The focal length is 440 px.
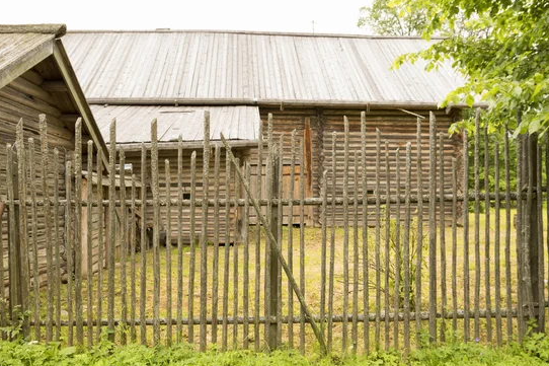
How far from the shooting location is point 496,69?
13.3ft

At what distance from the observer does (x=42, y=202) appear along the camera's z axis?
3896 mm

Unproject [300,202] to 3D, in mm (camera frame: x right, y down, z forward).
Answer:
(228, 170, 3869)

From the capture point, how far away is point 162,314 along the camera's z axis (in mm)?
5092

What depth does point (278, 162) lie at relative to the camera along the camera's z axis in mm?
3863

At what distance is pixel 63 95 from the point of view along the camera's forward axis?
6549 millimetres

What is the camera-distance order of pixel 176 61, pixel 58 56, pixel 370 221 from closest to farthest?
pixel 58 56, pixel 370 221, pixel 176 61

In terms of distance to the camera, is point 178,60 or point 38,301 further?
point 178,60

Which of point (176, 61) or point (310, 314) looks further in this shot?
point (176, 61)

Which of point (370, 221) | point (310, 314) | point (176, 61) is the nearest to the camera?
point (310, 314)

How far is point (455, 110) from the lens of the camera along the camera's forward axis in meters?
13.4

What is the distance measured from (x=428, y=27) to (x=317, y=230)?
8925 millimetres

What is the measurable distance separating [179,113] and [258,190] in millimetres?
8834

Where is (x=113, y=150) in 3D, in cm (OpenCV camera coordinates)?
(-138, -28, 372)

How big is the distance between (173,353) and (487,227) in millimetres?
2812

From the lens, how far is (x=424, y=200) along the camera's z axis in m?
3.91

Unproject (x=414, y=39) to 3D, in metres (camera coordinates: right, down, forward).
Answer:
(5.69, -5.84, 17.82)

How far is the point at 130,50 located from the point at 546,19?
1536cm

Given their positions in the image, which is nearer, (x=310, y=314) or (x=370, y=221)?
(x=310, y=314)

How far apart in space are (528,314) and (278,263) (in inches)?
90.2

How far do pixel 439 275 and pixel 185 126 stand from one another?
659cm

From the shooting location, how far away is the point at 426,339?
3824 millimetres

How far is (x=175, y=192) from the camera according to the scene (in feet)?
34.6
